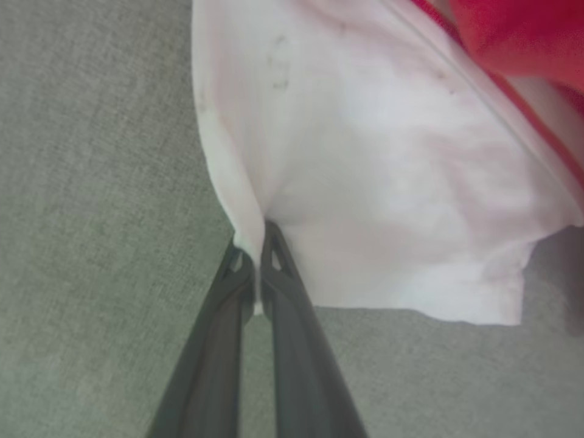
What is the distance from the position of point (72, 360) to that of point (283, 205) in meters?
0.099

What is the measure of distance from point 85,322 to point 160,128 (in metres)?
0.075

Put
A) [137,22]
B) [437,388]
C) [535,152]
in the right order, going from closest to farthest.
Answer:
[137,22] < [535,152] < [437,388]

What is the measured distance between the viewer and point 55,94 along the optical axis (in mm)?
80

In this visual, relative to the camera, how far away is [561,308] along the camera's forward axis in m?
0.116

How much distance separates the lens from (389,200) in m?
0.098

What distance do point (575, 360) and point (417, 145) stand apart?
120 mm

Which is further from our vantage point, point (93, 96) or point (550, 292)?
point (550, 292)

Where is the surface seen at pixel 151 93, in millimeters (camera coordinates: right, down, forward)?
(-40, -36, 81)

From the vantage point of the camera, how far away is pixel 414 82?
0.090m

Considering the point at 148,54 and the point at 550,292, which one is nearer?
the point at 148,54

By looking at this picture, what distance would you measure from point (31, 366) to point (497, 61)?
19.3cm

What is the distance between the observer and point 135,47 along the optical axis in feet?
0.255

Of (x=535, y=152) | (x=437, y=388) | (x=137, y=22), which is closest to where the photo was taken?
(x=137, y=22)

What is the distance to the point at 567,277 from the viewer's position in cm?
11.1

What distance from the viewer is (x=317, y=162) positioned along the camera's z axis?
95mm

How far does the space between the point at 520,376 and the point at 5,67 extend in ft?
0.705

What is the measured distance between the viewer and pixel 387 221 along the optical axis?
100mm

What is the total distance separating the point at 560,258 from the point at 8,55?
0.629 feet

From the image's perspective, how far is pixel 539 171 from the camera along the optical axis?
10.1 cm

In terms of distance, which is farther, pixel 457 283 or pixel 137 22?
pixel 457 283

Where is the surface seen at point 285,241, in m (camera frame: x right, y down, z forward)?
(-0.003, 0.007, 0.101)

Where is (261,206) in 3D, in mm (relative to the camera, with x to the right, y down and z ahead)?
(-10, -4, 97)
